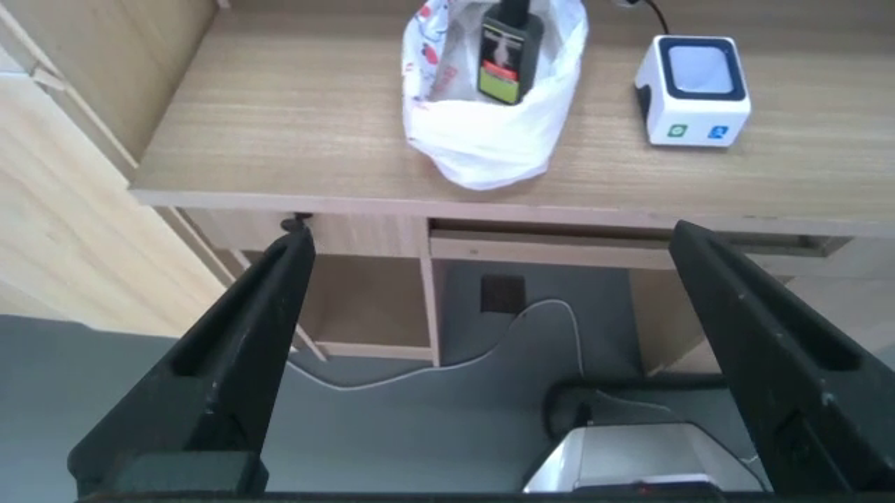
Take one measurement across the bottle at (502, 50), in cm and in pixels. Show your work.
Real size ≈ 6.5 cm
Edge pixels: (479, 48), (538, 54)
Apparent size = √((538 − 479)² + (54 − 48)²) = 59 px
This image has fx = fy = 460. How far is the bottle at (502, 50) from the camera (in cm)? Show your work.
Depth = focal length × real size / apparent size = 460 × 6.5 / 59 = 50.7 cm
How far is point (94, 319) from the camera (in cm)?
102.5
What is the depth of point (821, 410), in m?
0.076
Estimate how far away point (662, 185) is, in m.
0.505
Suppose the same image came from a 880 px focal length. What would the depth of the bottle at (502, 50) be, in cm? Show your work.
Depth = focal length × real size / apparent size = 880 × 6.5 / 59 = 96.9 cm
